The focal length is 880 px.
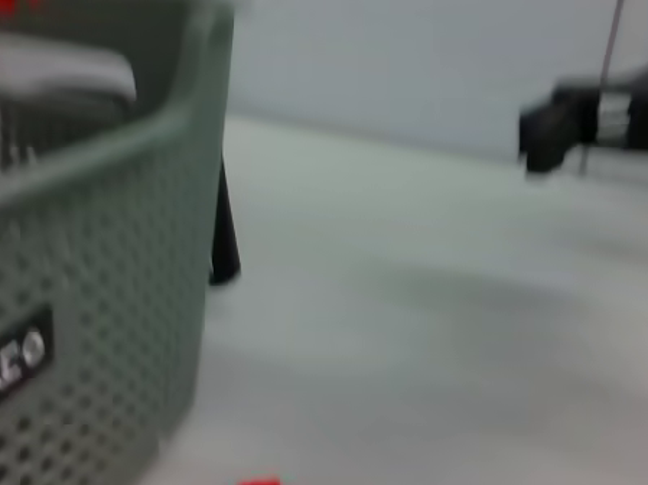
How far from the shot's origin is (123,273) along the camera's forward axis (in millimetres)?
287

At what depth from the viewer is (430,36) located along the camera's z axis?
868 millimetres

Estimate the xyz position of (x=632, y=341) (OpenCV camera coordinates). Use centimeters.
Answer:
(18.1, 5.8, 52.9)

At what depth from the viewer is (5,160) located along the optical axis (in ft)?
1.40

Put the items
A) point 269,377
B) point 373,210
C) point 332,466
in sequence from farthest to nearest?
point 373,210 > point 269,377 > point 332,466

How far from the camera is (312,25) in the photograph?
2.949ft

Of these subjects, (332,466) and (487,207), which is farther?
(487,207)

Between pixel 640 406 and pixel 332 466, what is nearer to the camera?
pixel 332 466

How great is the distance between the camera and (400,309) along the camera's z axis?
0.53 meters

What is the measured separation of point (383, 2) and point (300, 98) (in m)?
0.13

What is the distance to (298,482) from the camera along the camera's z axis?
0.37m

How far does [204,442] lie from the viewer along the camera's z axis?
38.8 centimetres

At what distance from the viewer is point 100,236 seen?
0.873 ft

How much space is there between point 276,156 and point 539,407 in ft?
1.42

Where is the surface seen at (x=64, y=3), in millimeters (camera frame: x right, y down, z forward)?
(-117, -107, 390)

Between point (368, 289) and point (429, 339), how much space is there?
0.07 meters

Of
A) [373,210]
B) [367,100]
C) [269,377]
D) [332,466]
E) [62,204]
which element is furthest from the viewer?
[367,100]

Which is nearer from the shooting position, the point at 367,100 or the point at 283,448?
the point at 283,448

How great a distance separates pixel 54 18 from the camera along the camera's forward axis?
0.39m

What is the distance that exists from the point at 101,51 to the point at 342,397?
0.20 m

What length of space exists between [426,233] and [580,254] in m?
0.11

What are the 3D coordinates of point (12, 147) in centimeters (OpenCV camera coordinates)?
(-15.2, -4.6, 42.3)

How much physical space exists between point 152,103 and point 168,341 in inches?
4.45
